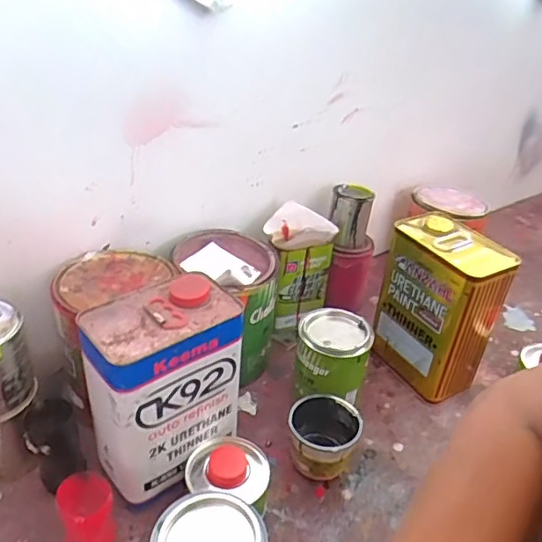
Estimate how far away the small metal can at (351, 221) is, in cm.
95.5
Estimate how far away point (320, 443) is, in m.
0.675
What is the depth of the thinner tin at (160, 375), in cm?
65.0
